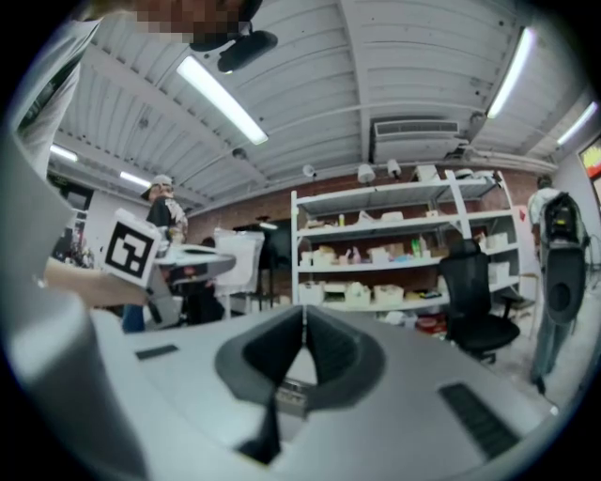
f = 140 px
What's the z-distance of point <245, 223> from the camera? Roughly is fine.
Looks like 284 cm.
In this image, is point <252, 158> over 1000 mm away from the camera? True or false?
True
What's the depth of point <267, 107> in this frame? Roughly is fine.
I'd estimate 131 cm.
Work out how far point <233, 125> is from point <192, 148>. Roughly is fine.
90 cm or so.
